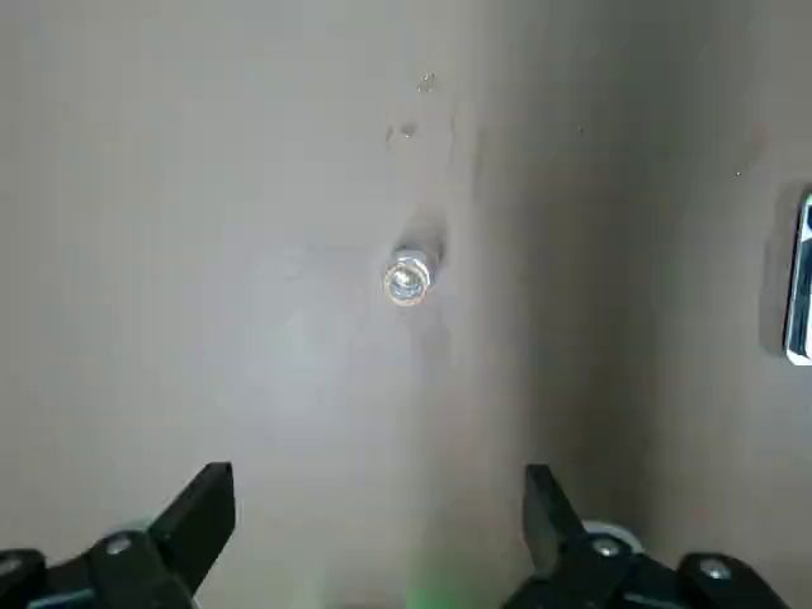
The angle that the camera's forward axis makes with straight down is 11°.
